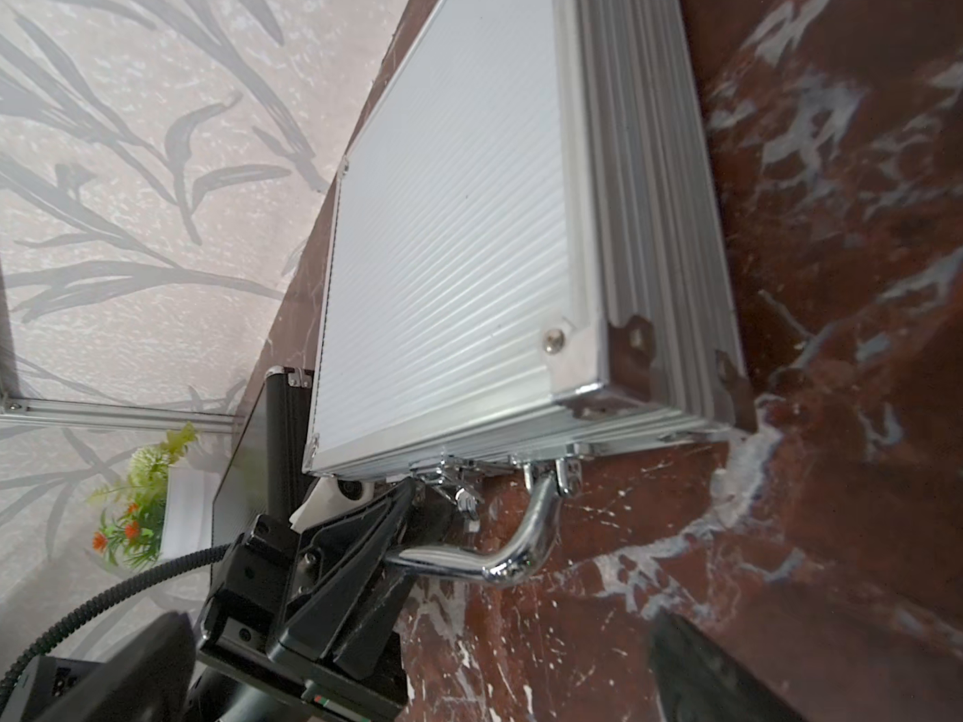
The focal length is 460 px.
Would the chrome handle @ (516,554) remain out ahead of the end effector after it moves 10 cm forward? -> no
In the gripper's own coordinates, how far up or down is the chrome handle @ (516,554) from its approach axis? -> 4.1 cm down
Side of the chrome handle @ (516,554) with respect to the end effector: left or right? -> right
